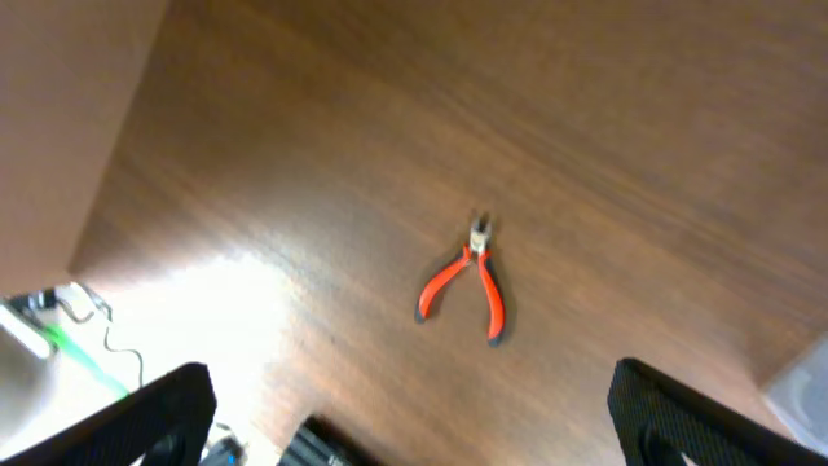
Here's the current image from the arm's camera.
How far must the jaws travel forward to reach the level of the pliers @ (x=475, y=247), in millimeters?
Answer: About 240 mm, forward only.
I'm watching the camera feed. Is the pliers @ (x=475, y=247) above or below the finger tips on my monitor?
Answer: The pliers @ (x=475, y=247) appears above the finger tips in the shot.
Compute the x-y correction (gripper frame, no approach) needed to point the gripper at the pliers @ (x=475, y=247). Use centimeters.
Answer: It's 5.1 cm to the right and 9.3 cm down in the gripper's frame.
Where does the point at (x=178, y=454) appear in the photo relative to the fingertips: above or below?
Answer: In the photo, the point at (x=178, y=454) is below the fingertips.
